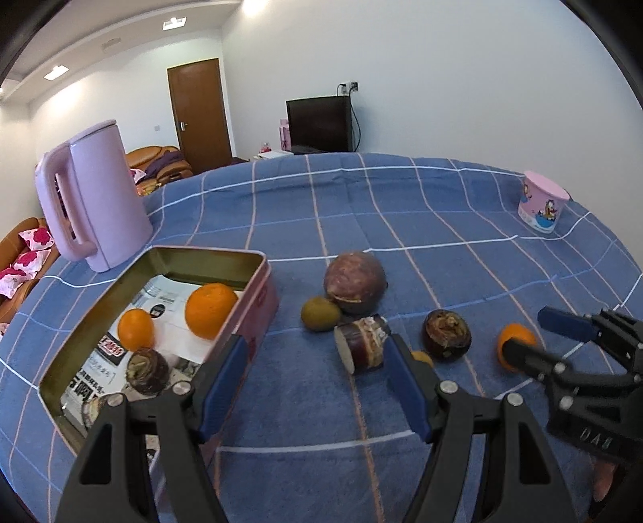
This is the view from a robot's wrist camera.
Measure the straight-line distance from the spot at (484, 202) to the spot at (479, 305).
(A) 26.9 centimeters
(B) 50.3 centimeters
(A)
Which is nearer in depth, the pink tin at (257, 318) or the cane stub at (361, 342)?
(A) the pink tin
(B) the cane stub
(B)
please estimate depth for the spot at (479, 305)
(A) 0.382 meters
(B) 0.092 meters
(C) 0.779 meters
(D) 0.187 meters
(D)
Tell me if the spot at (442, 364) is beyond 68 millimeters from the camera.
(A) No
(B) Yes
(B)
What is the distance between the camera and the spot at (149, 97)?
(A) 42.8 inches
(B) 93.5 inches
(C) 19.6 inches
(B)
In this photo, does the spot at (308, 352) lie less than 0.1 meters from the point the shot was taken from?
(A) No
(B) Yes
(A)
